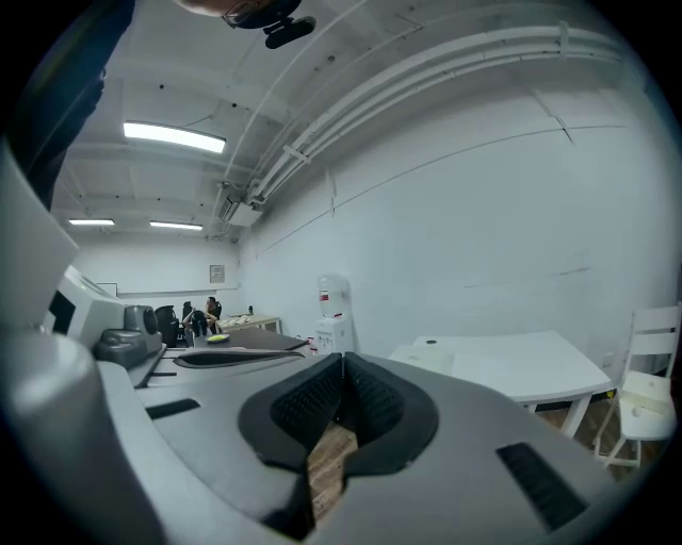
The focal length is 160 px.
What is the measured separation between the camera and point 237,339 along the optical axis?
1366 mm

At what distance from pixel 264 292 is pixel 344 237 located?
7.753ft

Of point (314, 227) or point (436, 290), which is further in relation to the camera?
point (314, 227)

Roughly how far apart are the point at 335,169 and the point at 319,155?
51.9 centimetres

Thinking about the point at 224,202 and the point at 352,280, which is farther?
the point at 224,202

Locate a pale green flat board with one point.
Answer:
[432, 363]

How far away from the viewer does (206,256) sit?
3898mm

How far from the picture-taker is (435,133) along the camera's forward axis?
104.1cm

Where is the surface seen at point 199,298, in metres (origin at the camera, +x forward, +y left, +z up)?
(3.672, 4.087, -0.717)

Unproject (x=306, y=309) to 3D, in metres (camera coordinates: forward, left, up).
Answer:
(2.250, 0.532, -0.514)

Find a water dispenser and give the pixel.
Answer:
[331,308]

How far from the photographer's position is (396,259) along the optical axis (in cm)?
136.6

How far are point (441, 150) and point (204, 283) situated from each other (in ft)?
18.817

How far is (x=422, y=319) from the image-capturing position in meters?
1.225

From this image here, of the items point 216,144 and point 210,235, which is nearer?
point 216,144

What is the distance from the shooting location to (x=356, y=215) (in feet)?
5.368

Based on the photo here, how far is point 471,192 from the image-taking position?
3.068 feet

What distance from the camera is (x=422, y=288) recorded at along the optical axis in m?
1.226

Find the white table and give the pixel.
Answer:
[534,361]

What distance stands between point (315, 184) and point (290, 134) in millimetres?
841
